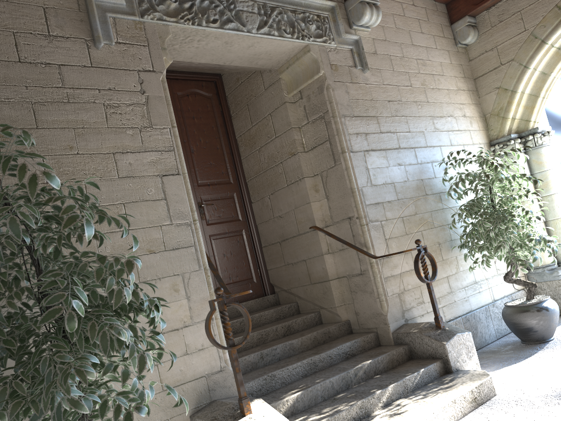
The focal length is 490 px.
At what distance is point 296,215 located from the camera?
3.89 metres

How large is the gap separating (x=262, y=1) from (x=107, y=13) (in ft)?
3.74

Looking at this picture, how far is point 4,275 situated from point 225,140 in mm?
3089

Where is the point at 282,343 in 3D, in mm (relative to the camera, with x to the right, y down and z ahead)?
(17, 752, 3311)

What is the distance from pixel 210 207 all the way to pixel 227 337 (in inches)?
78.5

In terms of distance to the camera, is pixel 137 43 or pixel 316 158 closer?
pixel 137 43

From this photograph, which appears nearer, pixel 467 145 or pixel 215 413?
pixel 215 413

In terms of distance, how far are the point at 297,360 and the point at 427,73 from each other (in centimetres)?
284

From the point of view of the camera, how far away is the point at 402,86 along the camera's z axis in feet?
13.4

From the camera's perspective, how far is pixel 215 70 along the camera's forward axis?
4.07 m

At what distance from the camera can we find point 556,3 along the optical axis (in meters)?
4.13

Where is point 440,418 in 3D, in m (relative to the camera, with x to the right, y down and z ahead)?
(0.82, 0.95, 2.49)

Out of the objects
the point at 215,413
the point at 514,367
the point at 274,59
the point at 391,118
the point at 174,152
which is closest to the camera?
the point at 215,413

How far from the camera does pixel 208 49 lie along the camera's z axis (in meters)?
3.24

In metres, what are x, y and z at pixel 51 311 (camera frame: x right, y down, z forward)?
(-0.62, 0.21, 1.32)

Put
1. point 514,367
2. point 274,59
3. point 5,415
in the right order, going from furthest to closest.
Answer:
point 274,59, point 514,367, point 5,415

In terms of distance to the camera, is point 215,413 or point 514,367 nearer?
point 215,413

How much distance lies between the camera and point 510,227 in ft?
11.4

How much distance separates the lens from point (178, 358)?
247 cm

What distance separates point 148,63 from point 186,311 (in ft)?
4.56

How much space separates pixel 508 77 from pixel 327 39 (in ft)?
6.59

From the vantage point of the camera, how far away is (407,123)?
402cm

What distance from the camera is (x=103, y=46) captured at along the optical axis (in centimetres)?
258
